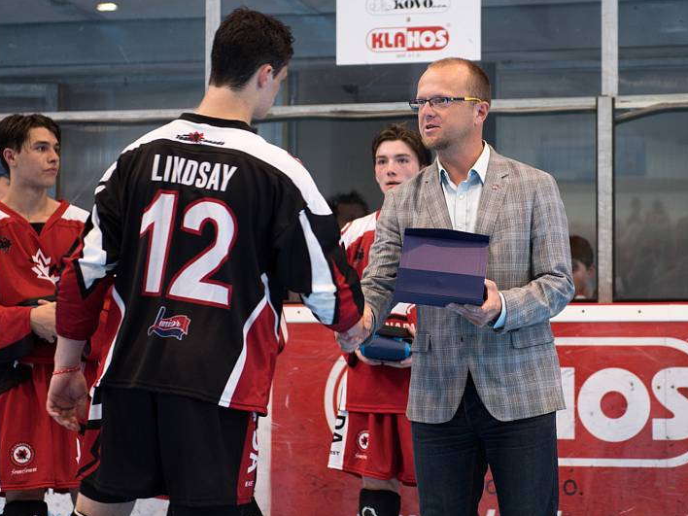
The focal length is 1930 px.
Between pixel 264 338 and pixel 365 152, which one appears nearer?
pixel 264 338

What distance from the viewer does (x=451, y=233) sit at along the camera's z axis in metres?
4.91

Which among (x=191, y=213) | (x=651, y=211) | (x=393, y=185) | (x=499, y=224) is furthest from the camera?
(x=651, y=211)

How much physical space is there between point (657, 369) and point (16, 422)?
3.12 m

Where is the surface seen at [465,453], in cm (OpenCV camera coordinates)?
(34, 55, 544)

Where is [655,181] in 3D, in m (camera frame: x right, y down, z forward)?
(1.60, -0.39, 9.89)

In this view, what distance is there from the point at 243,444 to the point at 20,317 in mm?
2793

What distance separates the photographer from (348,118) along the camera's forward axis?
10508 mm

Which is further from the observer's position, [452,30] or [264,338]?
[452,30]

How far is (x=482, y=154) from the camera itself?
5.71 meters

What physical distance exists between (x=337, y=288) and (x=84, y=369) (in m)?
2.76

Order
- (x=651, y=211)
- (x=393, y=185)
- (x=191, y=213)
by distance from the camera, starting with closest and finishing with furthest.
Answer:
(x=191, y=213) → (x=393, y=185) → (x=651, y=211)

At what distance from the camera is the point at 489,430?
5346 mm

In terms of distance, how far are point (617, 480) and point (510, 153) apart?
2066mm

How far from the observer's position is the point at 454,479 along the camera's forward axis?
17.8 feet

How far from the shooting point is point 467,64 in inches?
227

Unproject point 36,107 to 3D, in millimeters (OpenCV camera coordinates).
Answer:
(-1757, -860, 11006)

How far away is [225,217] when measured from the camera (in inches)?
176

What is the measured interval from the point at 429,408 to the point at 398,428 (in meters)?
2.22

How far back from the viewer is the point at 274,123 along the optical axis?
10670 mm

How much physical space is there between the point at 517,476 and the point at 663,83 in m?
5.04

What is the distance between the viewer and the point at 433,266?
490cm
